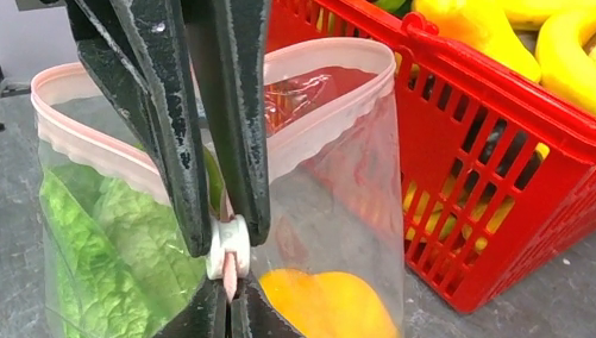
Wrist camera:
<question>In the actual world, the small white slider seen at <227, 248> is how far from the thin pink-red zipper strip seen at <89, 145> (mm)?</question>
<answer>~66 millimetres.</answer>
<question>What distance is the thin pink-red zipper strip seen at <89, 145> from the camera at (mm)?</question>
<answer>~156 millimetres.</answer>
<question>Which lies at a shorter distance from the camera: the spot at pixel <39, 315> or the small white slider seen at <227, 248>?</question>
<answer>The small white slider seen at <227, 248>.</answer>
